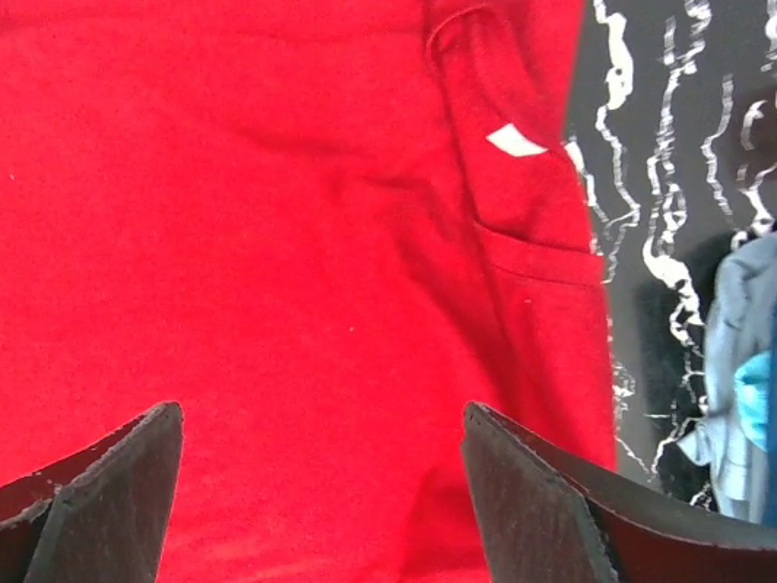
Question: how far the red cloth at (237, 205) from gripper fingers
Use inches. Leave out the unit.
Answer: 9.0

